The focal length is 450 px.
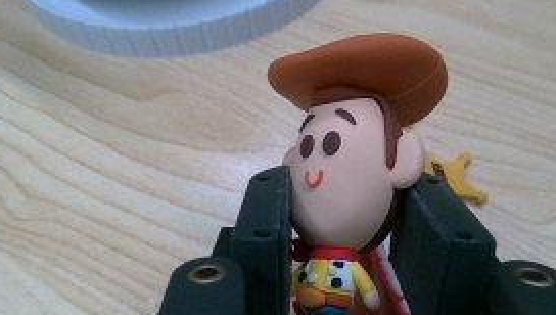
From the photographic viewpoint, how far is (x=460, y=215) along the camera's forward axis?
0.255 feet

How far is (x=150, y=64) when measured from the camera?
0.643 feet

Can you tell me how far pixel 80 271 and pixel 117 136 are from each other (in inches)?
2.13

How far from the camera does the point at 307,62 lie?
0.096 metres

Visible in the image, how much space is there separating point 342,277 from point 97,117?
0.432ft

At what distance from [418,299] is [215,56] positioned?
0.144 meters

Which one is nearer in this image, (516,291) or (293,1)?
(516,291)

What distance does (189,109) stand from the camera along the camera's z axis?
179mm

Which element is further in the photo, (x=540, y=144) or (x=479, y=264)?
(x=540, y=144)

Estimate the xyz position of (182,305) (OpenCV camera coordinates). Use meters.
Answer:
(-0.013, 0.021, 0.062)

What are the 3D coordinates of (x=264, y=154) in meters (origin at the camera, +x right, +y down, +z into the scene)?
(-0.005, -0.001, 0.164)

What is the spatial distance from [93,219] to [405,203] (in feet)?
0.358

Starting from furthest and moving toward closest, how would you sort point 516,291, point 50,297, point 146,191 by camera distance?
point 146,191
point 50,297
point 516,291

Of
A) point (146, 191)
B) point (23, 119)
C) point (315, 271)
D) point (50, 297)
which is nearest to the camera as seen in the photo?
point (315, 271)

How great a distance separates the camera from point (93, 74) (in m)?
0.195

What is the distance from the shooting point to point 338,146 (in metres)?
0.092

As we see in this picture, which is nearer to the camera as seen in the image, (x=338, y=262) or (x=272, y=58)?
(x=338, y=262)

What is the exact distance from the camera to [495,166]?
0.501 feet

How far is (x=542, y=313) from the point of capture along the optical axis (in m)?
0.057

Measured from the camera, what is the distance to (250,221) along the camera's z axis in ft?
0.260

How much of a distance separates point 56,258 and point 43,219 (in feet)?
0.054

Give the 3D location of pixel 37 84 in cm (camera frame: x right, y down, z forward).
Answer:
(-10.0, -3.0, 19.4)

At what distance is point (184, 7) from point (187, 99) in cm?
4.1
